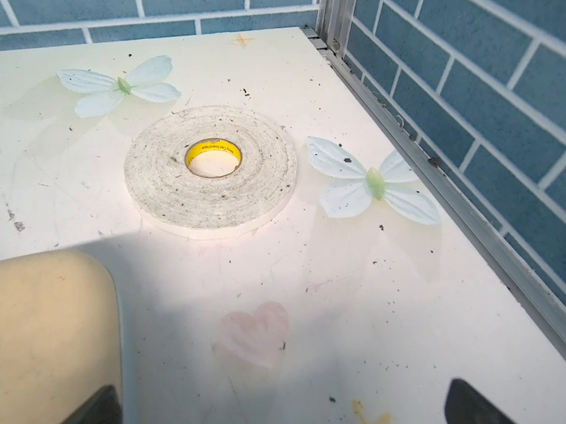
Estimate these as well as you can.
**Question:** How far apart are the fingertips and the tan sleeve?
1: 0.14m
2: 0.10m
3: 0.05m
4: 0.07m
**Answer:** 2

